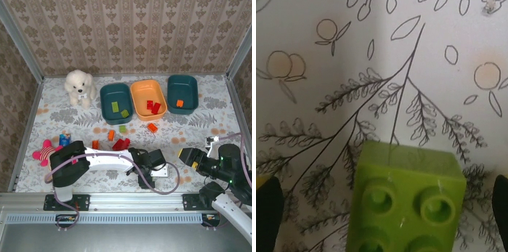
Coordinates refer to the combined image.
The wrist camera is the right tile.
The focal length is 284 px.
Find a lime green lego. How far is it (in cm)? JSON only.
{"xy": [405, 202], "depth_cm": 8.0}
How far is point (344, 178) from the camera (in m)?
0.101
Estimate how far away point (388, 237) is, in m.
0.081
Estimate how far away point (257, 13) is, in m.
0.093
